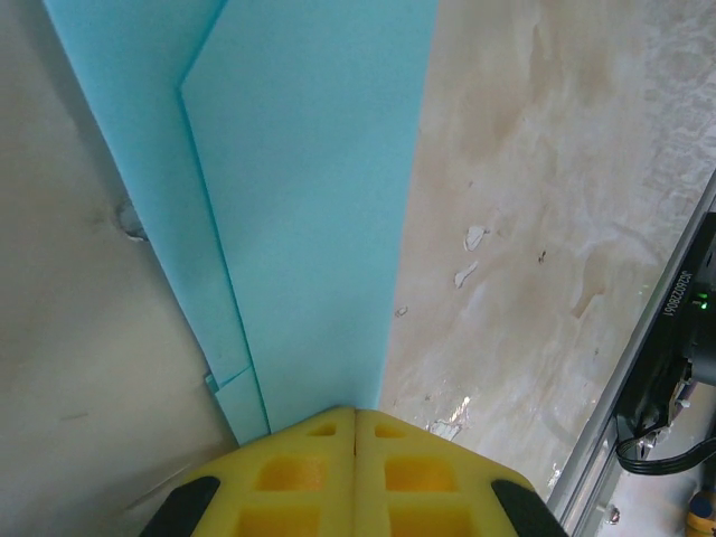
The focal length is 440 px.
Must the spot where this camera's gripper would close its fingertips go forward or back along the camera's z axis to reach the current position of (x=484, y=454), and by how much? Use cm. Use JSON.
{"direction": "forward", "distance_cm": 5.0}

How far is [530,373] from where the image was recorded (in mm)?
157

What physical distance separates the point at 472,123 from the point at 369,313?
0.055m

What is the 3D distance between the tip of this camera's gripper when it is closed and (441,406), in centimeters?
3.6

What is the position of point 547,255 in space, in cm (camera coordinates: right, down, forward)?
(6.7, -0.6, 15.0)

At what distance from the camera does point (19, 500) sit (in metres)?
0.056

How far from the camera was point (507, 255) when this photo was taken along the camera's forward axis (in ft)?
0.431

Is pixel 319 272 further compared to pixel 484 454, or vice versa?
pixel 484 454

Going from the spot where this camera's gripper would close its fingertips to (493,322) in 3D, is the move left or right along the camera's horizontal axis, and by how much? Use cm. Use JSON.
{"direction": "right", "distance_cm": 4.2}

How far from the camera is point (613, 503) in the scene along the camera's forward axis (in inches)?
10.26

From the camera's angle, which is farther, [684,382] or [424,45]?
[684,382]

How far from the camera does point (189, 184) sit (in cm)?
6.2

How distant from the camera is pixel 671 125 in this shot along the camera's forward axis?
0.226 m

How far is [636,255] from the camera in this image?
8.71 inches

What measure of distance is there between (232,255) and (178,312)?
0.039 feet

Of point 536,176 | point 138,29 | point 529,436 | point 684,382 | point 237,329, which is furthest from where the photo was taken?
point 684,382

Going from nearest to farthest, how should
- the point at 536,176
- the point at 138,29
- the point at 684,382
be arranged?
1. the point at 138,29
2. the point at 536,176
3. the point at 684,382

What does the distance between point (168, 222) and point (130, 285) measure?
1.0cm

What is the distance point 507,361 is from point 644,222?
0.138m

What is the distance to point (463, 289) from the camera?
118 mm

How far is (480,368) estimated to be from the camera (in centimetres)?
13.2

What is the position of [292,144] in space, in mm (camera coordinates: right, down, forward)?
(-9, -20, 71)

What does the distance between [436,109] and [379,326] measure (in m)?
0.050

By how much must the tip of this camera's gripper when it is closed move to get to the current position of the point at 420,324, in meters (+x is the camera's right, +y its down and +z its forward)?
(0.016, -0.021, 0.014)

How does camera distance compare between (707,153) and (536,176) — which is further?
(707,153)

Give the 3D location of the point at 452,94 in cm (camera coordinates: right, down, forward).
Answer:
(2.3, -4.1, 10.1)

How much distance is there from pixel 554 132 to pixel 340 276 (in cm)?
9.7
